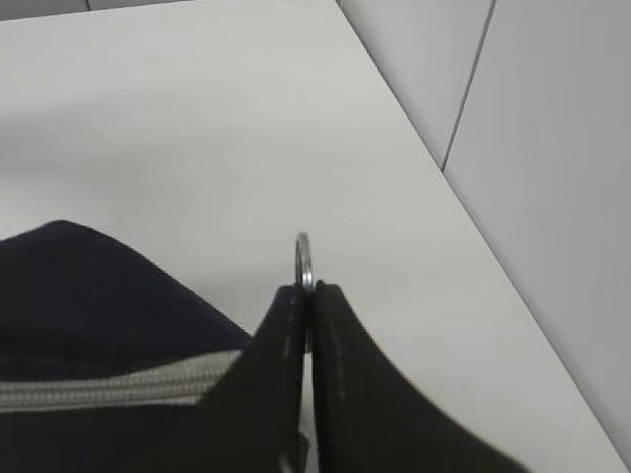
What depth would a depth sensor at the camera report for pixel (548, 274)? Roughly 379 millimetres from the viewpoint.
Pixel (177, 127) is how far from the camera? About 542 millimetres from the camera.
how much behind pixel (204, 419) is pixel (12, 37) 582 millimetres farther.
Looking at this photo, what's the depth of pixel (569, 13)? It's 302 millimetres away.
whether pixel (265, 256) is farther from the viewer than pixel (92, 124) no
Report the point-to-point distance between pixel (204, 419) and pixel (12, 37). Estimated: 749 millimetres.
